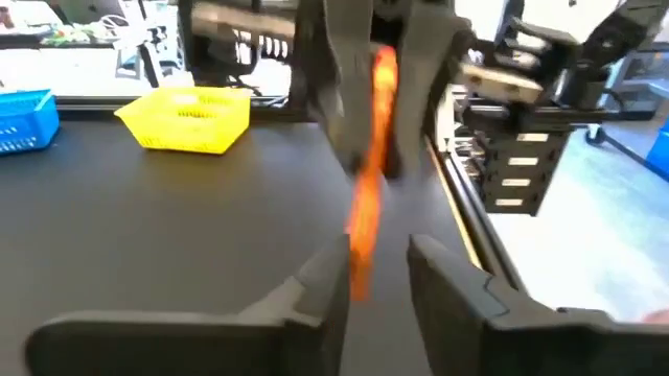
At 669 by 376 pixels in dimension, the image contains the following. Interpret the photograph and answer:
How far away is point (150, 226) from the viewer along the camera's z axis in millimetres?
341

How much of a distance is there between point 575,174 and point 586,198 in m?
0.234

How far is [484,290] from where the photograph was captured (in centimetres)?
6.6

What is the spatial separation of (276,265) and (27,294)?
20.1cm

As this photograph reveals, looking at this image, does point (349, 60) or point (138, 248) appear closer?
point (349, 60)

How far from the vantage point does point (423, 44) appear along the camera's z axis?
0.427 feet

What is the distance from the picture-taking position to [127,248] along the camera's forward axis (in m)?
0.315

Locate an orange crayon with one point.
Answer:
[368, 188]

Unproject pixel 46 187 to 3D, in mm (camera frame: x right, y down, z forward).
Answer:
(-352, -4, 405)

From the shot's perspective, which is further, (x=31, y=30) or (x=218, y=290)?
(x=31, y=30)

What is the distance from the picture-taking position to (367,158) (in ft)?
0.391

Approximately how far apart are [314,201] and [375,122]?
10.13 inches

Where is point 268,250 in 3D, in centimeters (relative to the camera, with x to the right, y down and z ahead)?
(-6.4, 5.4, 31.2)

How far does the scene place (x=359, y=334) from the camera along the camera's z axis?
0.241 metres

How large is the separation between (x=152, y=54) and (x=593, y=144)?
2.796 meters

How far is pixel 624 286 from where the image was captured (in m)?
1.192

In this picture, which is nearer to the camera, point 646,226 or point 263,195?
point 263,195

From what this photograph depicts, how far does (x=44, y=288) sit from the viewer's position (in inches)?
10.88
